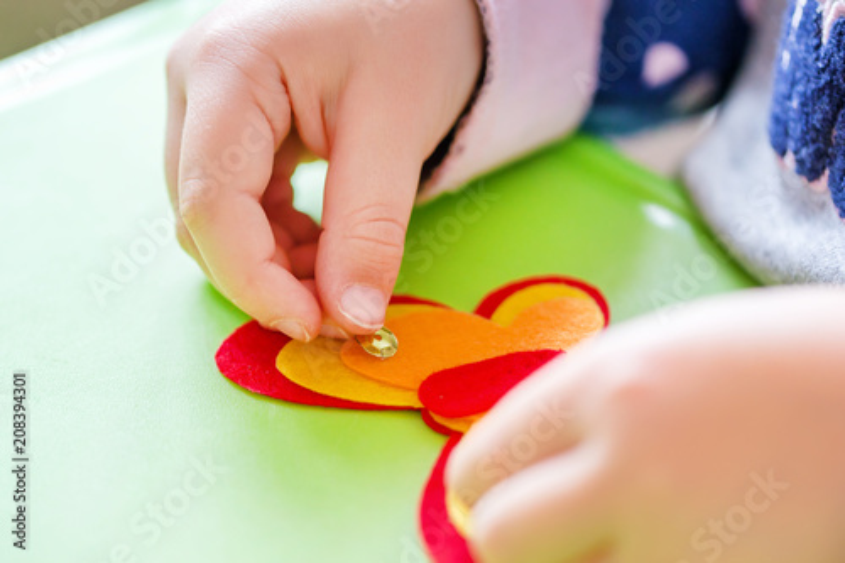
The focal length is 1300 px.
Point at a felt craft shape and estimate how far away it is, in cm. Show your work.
Position in the image: (426, 371)
Opposite edges: (223, 374), (609, 320)
Apparent size = √((609 − 223)² + (374 − 320)²) = 390 px
True size ≈ 8.0 cm
Depth = focal length × true size ÷ apparent size = 1300 × 8.0 ÷ 390 = 26.7 cm
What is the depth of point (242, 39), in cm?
27.2
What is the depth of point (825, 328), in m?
0.202
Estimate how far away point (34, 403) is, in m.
0.269
